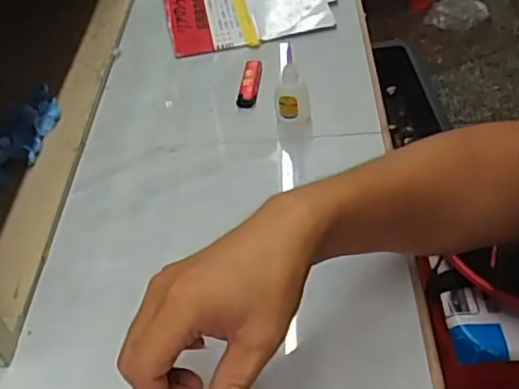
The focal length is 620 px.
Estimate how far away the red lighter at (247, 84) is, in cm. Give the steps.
Endpoints: (255, 59), (244, 109)
True size ≈ 5.8 cm
Apparent size = √((255 - 244)² + (109 - 59)²) = 51 px
Distance = focal length · true size / apparent size = 620 · 5.8 / 51 = 70.5 cm
